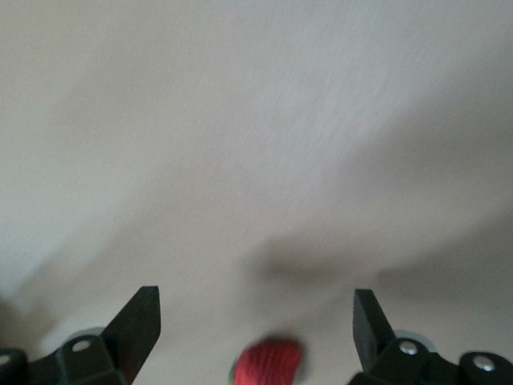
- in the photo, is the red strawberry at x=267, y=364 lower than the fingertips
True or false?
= True
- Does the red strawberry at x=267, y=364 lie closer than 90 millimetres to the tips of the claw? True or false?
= True
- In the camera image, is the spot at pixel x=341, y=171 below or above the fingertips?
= Above
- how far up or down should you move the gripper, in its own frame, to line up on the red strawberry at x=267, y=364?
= Down by 49 millimetres
